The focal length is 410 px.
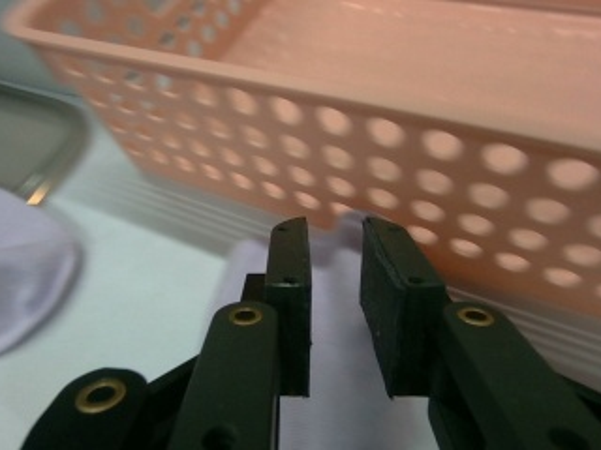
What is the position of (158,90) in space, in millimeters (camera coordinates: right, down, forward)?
(-48, -46, 138)

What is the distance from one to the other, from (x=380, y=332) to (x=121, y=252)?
139 mm

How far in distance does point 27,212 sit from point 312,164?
15.1 cm

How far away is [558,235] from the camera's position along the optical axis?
0.113 meters

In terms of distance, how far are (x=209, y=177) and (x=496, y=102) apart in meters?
0.146

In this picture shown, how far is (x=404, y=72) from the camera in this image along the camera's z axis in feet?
0.741

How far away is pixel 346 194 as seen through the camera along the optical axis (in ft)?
0.465

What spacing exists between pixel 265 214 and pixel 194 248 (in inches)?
1.37

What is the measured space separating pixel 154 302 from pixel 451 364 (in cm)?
13.3

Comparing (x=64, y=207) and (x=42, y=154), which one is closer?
(x=64, y=207)

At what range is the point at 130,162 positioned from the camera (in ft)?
0.707

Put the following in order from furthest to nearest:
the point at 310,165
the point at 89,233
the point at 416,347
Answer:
the point at 89,233 > the point at 310,165 > the point at 416,347

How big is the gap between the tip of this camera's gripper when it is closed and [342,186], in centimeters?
3.3

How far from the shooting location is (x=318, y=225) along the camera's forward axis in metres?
0.170

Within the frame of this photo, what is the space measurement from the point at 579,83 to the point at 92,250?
0.250 m

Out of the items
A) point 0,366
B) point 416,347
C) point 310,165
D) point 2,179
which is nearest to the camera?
point 416,347

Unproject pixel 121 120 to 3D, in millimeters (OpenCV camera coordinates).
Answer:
(-75, -44, 171)

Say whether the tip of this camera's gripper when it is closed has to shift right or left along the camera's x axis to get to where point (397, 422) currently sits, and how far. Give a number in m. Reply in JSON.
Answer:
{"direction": "right", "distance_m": 0.019}

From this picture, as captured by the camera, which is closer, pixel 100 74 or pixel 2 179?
pixel 100 74

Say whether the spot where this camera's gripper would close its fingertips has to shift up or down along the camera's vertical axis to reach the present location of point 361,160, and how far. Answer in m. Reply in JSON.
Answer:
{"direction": "up", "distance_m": 0.026}

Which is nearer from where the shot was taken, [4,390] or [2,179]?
[4,390]

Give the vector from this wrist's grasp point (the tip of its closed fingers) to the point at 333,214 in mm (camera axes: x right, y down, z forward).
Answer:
(4, -10, 44)

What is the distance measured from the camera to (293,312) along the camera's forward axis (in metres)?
0.078

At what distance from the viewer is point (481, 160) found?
0.102 m

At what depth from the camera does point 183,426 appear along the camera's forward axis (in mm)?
48

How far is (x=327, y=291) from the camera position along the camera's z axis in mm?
147

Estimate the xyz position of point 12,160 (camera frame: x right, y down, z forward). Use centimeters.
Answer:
(-16.2, -3.6, 22.7)
